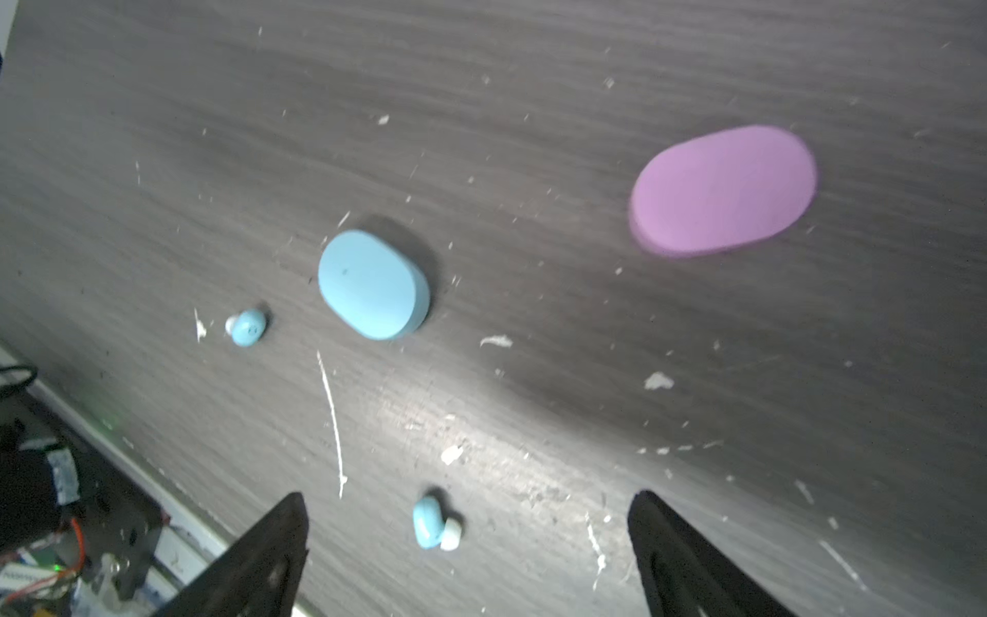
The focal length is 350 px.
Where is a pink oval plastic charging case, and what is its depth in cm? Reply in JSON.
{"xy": [728, 187], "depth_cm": 12.7}
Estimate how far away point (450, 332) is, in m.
0.183
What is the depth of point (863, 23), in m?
0.138
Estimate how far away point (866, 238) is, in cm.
13.6
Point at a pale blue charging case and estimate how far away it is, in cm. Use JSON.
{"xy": [371, 284], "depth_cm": 16.7}
